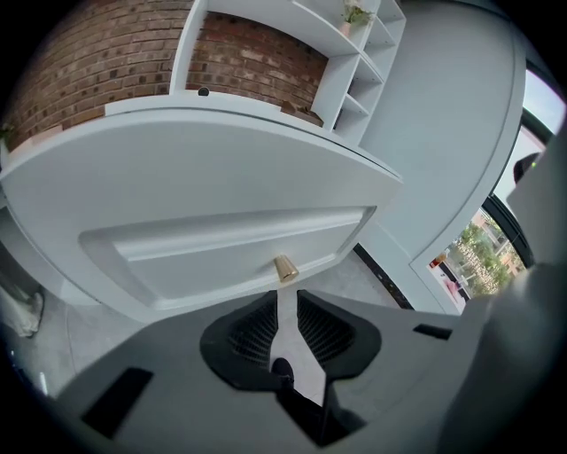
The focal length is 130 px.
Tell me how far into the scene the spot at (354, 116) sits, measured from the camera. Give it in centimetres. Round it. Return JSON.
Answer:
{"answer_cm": 69}
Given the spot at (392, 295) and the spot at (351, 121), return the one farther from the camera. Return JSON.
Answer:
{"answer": "spot at (392, 295)"}
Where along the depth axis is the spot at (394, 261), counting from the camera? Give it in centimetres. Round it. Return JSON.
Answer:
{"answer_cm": 89}
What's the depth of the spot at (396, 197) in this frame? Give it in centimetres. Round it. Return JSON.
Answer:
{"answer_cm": 82}
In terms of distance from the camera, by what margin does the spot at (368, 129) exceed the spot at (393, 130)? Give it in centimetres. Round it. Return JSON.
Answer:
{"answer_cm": 14}
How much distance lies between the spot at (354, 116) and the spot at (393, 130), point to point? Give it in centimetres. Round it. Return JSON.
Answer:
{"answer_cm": 34}
